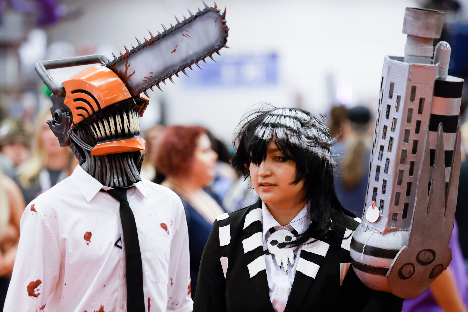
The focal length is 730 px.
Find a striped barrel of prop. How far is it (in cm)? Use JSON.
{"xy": [445, 117], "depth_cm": 165.3}
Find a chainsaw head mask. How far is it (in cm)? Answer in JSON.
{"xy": [124, 94], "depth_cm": 194.4}
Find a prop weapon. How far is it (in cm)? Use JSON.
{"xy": [413, 167], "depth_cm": 167.6}
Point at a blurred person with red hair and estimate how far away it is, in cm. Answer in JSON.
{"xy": [190, 183], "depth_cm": 304.1}
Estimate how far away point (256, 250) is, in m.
1.899
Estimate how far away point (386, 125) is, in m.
1.687
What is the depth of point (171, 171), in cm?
303.9
